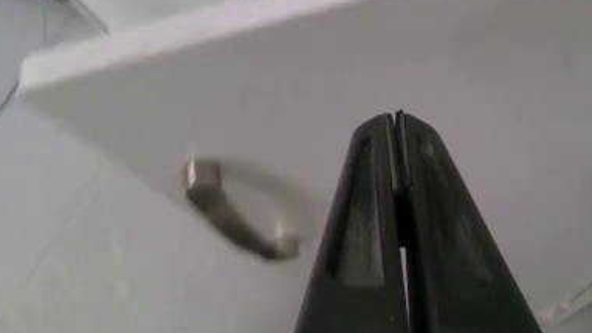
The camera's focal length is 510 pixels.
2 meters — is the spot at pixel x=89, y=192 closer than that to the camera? yep
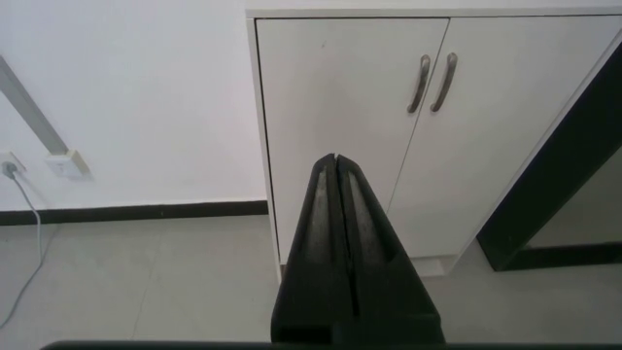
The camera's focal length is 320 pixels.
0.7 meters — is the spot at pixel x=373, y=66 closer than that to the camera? yep
